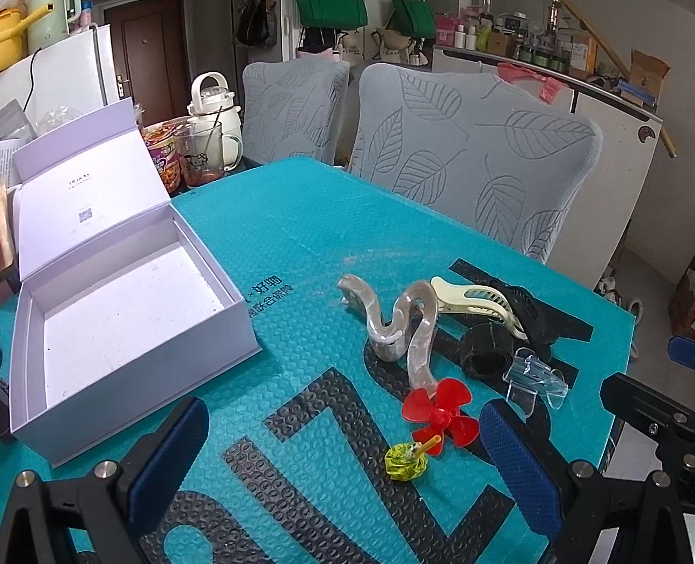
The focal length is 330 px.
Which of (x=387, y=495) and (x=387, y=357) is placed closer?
(x=387, y=495)

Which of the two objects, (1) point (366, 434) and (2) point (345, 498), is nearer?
(2) point (345, 498)

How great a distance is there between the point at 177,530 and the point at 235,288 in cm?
17.9

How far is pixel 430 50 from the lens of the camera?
6.821ft

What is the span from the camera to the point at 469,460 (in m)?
0.190

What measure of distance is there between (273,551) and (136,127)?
1.896 feet

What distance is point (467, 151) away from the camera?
0.491 m

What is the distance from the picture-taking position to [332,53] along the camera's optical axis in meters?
1.634

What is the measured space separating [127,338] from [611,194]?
159.4 centimetres

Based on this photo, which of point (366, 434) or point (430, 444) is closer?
point (430, 444)

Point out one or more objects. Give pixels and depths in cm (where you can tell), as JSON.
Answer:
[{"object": "red propeller", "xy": [441, 415], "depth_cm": 19.1}, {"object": "open empty lavender box", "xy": [127, 316], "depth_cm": 28.1}, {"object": "black band", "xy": [487, 354]}, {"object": "wavy pearly hair clip", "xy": [404, 329], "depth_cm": 23.5}, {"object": "kettle", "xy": [210, 114], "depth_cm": 51.5}]

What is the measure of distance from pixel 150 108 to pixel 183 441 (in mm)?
4084

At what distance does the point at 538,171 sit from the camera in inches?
16.52

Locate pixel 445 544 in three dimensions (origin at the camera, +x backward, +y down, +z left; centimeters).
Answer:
(-14.5, 15.8, -6.1)

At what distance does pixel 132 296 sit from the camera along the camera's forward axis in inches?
11.93

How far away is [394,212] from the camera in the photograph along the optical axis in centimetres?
42.4

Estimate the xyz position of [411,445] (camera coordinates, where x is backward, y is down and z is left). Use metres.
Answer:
(-0.177, 0.097, -0.039)

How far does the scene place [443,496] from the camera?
6.75 inches
